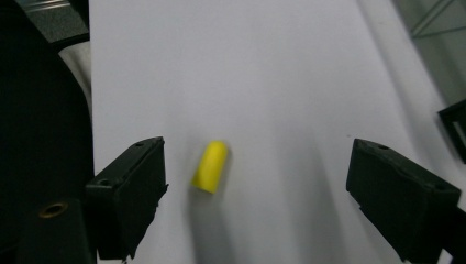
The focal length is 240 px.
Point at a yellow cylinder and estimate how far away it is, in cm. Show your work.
Pixel: (211, 166)
Endpoints: (202, 189), (222, 142)
Span in pixels = √((222 − 202)² + (189 − 142)²) = 51 px
Actual span ≈ 2.4 cm
Distance from the camera = focal length × actual span / span in pixels = 240 × 2.4 / 51 = 11.3 cm
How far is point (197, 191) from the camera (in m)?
0.12
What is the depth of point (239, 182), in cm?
11.8
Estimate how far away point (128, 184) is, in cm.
6.5
